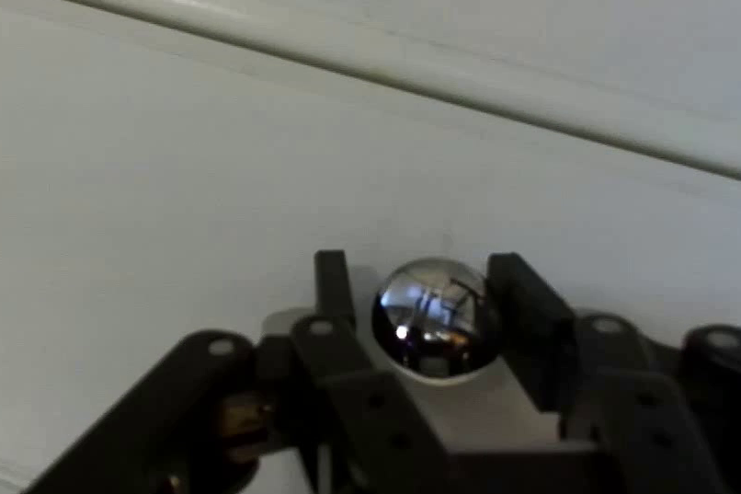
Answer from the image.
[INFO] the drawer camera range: 19.3 cm.
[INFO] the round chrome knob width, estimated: 2.8 cm.
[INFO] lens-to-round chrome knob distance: 15.8 cm.
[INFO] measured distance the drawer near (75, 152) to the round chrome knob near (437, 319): 11.1 cm.
